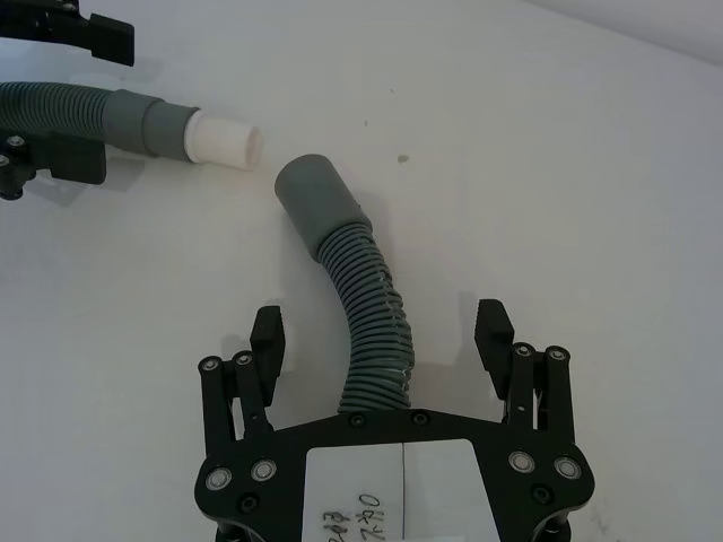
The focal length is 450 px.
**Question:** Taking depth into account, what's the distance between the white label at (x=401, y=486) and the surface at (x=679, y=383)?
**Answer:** ~12.5 cm.

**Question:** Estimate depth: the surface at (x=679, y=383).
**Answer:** ~16.0 cm.

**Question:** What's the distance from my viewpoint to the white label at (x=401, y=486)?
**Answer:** ~9.6 cm.

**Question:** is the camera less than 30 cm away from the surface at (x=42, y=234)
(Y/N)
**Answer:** Y.

